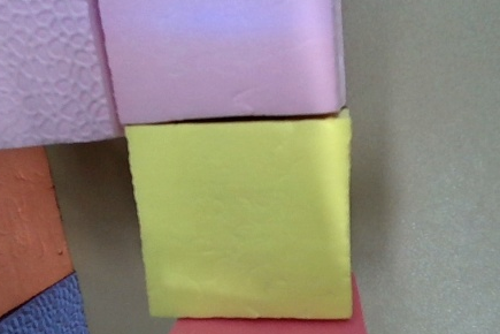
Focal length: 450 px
Up or down: where is the yellow block @ column 243, row 200 in the image relative to the pale pink block @ column 222, row 24?
Answer:
down
Robot gripper fingers open to 40 mm: is the yellow block @ column 243, row 200 narrow enough to fit between them? True or false?
Answer:
false
